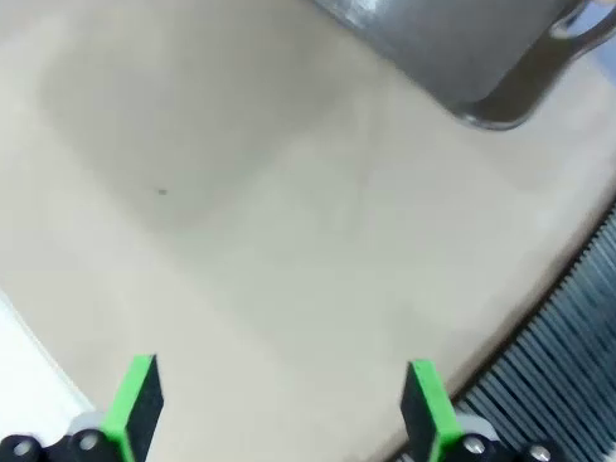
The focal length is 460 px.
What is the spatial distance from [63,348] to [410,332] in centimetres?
30.4

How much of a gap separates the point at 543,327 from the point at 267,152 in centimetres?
27.8

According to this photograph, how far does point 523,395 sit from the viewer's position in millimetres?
341

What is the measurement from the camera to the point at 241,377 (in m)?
0.36

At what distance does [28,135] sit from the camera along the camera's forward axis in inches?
14.54

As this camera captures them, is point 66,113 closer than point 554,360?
No

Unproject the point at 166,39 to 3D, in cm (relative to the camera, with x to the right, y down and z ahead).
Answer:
(-12.8, -17.9, 38.1)

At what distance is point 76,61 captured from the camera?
376 mm

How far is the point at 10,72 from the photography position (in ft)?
1.23

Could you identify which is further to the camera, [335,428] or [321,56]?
[321,56]

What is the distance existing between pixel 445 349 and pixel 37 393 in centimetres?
48.5

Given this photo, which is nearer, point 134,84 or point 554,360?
point 554,360

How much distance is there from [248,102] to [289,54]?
0.190 ft

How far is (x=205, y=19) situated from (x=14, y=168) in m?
0.23

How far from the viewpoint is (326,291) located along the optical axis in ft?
1.20

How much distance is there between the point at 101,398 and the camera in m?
0.35

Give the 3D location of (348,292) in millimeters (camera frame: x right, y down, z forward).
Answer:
(33, 50, 366)

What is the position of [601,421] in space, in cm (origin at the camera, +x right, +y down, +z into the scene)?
(28.3, 17.7, 34.0)

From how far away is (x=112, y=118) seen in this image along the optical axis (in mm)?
373

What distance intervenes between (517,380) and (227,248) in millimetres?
270

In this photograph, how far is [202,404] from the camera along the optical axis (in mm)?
355
